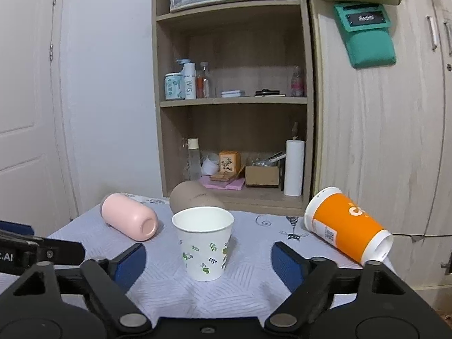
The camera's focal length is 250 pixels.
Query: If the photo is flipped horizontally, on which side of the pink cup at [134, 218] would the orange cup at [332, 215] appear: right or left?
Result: Left
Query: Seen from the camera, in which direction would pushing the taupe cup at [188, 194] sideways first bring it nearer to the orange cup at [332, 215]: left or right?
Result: Right
